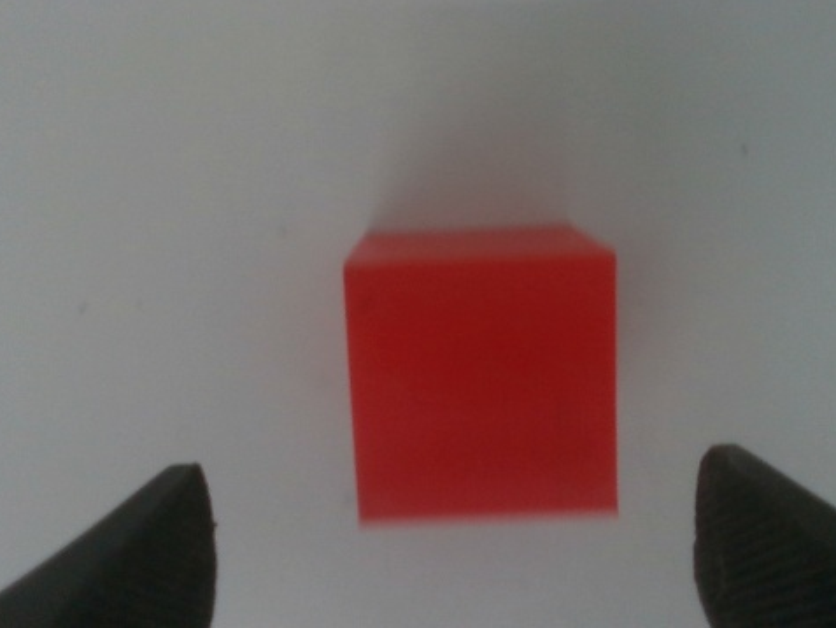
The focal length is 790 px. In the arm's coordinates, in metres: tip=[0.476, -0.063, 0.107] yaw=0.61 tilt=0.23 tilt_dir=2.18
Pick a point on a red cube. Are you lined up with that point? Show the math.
Red cube: at (484, 378)
Where the gripper would land: (464, 451)
Gap right in the image ≈ 0.005 m
Gap up in the image ≈ 0.014 m
Image right, in the arm's axes = (cos(yaw), sin(yaw)) = (cos(0.61), sin(0.61)) = (0.820, 0.573)
Image up, in the arm's axes = (-sin(yaw), cos(yaw)) = (-0.573, 0.820)
Move = gap right × image right + gap up × image up = 0.005 × (0.820, 0.573) + 0.014 × (-0.573, 0.820) = (-0.004, 0.014) m
Goal = tip + move = (0.476, -0.063) + (-0.004, 0.014) = (0.472, -0.049) m
Length of the move = √((-0.004)² + 0.014²) = 0.015 m
Lined up (within 0.02 m)? 0.015 < 0.02, so yes
